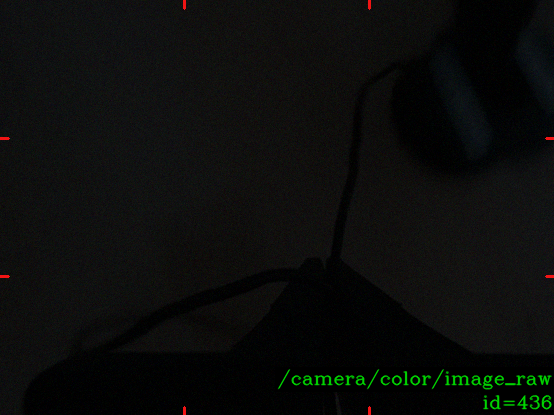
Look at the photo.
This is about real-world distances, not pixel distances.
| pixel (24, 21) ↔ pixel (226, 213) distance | 12 cm |
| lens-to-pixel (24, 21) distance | 16 cm |
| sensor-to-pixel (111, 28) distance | 17 cm |
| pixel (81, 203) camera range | 16 cm |
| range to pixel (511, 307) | 18 cm |
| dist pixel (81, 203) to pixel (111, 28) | 8 cm |
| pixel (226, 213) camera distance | 16 cm |
